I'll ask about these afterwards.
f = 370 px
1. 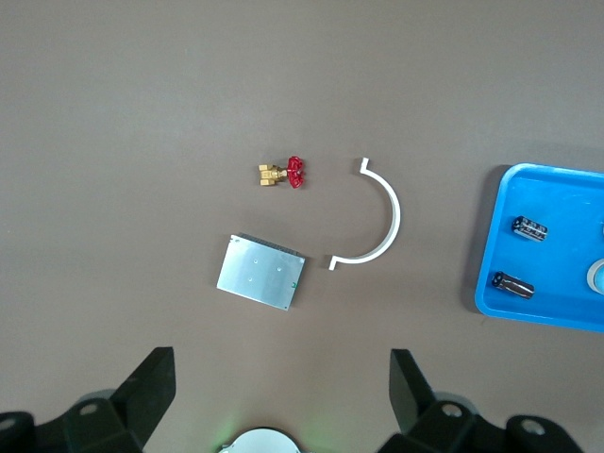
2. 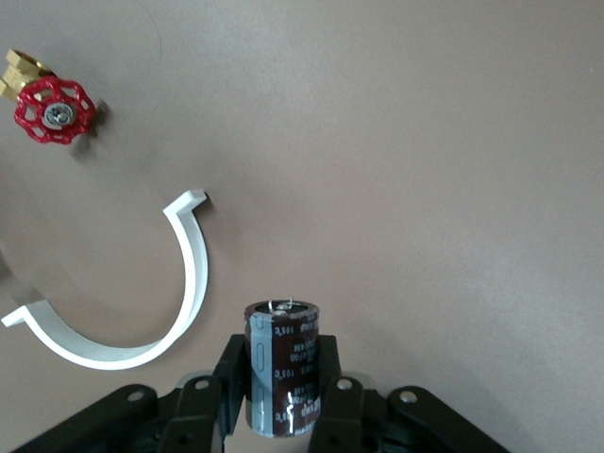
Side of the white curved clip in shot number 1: right.
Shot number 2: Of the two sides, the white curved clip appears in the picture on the left.
